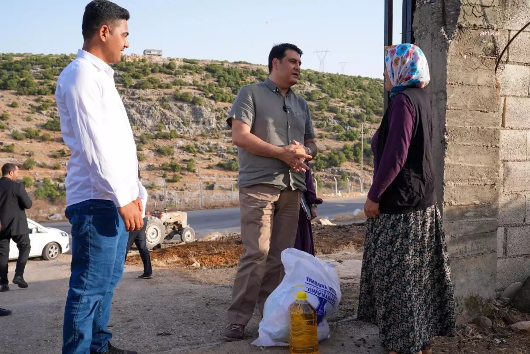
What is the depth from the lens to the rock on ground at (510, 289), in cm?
451.6
